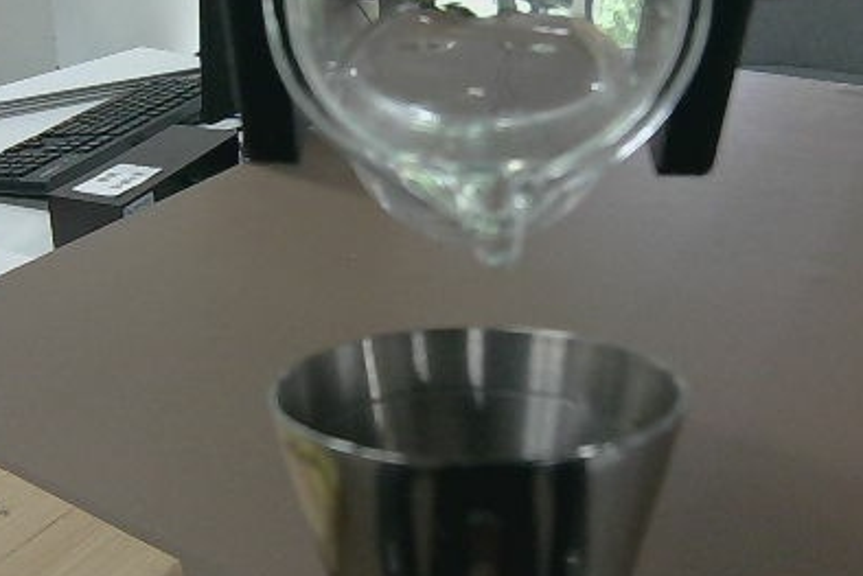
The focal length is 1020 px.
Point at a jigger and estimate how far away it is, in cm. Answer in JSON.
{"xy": [478, 515], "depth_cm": 10.6}
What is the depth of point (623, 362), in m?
0.134
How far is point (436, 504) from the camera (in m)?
0.105
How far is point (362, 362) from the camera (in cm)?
13.8
